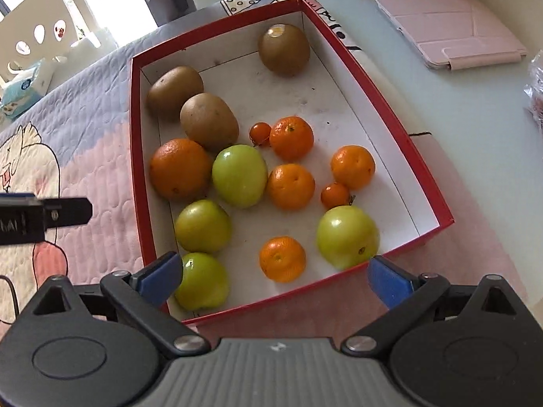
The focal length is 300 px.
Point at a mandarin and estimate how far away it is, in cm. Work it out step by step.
Pixel: (282, 258)
Opposite edges: (259, 259), (306, 259)
Span in the image = 306 - 259 = 47 px
True span ≈ 3.7 cm
Depth = focal length · true span / span in the image = 300 · 3.7 / 47 = 23.6 cm
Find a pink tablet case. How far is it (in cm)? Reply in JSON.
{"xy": [449, 30], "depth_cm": 36.0}
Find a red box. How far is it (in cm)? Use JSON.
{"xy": [133, 127], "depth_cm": 25.7}
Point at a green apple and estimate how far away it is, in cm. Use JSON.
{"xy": [201, 281], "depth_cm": 21.2}
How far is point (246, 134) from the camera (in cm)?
30.5
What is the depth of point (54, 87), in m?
0.457
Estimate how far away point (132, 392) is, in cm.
3.8
